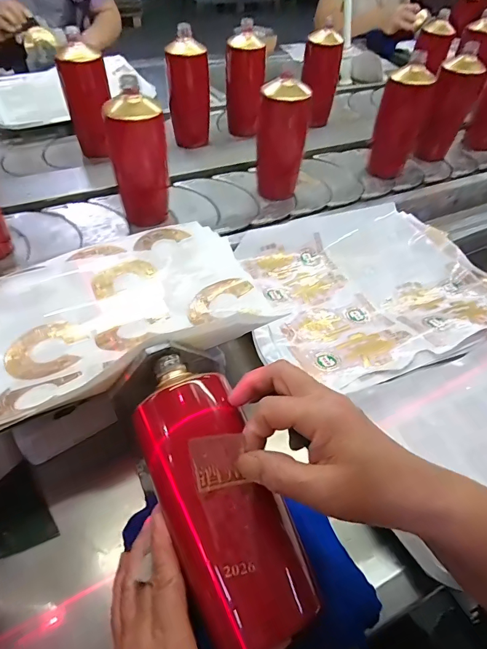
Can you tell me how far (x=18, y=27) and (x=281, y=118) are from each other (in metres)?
0.81

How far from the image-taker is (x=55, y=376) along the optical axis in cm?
38.1

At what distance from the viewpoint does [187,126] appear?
31.46 inches

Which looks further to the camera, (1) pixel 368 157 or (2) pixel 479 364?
(1) pixel 368 157

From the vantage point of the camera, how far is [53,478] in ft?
1.32

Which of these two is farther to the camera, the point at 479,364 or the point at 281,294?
the point at 281,294

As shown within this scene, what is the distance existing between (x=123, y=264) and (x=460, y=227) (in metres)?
0.69

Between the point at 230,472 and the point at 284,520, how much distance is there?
0.06 meters

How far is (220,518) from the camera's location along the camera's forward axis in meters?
0.24

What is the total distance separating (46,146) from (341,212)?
60.1 cm

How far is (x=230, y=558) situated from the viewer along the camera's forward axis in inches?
9.17

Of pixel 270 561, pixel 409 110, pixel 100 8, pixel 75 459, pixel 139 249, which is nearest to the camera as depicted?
pixel 270 561

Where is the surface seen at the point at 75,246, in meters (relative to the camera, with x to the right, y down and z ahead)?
(-0.260, -0.121, 0.599)

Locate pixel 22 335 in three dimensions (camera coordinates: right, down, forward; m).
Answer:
(-0.247, 0.012, 0.430)

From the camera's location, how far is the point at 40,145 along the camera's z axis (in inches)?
31.03

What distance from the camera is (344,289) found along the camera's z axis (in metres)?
0.57

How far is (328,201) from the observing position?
2.338ft

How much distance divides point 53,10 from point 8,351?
116.6 centimetres

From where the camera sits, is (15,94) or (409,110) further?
(15,94)

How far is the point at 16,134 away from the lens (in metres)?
0.81

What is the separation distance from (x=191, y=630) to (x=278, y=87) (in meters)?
0.66

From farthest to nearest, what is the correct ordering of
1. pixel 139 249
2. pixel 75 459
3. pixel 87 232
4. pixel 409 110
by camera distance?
1. pixel 409 110
2. pixel 87 232
3. pixel 139 249
4. pixel 75 459

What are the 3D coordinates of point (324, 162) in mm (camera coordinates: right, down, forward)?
(170, -338, 804)
